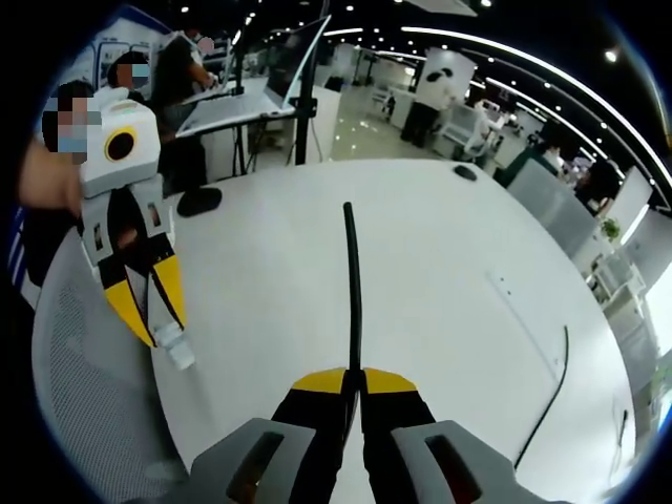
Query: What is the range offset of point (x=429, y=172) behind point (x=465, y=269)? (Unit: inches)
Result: 10.2 inches
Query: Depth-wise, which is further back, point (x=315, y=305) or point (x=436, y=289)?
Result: Point (x=436, y=289)
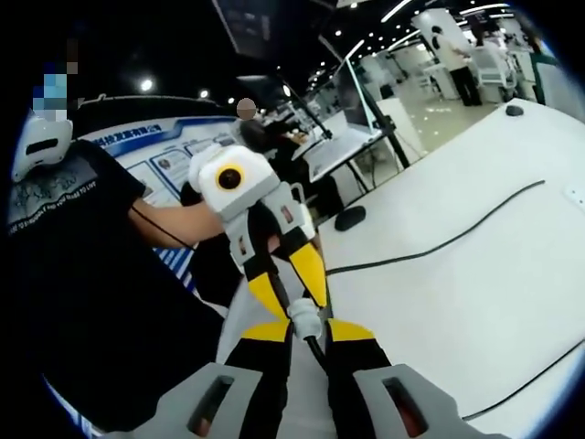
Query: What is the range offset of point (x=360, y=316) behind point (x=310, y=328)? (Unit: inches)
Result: 7.8 inches
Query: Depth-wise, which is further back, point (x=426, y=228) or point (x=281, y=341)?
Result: Point (x=426, y=228)
